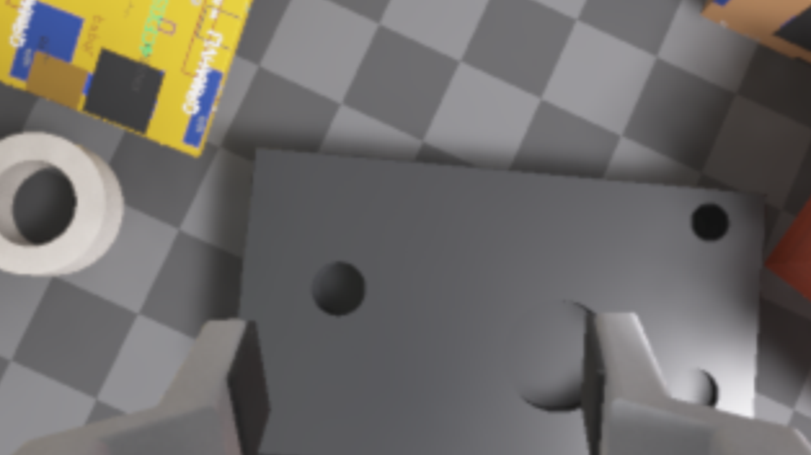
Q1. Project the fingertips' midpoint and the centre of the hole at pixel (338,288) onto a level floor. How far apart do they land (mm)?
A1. 34

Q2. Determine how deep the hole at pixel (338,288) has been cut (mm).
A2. 21

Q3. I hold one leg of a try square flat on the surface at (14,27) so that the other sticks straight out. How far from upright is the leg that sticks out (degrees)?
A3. 14

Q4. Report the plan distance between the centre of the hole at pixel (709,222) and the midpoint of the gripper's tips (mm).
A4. 110

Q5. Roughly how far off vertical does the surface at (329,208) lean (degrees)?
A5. 90

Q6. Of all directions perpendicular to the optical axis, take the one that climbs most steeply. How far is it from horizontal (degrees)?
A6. 4

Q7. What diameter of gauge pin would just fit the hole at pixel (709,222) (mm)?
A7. 15

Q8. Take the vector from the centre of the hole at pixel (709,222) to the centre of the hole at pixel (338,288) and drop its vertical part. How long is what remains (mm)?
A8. 137

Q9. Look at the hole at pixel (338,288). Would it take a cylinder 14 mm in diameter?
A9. yes

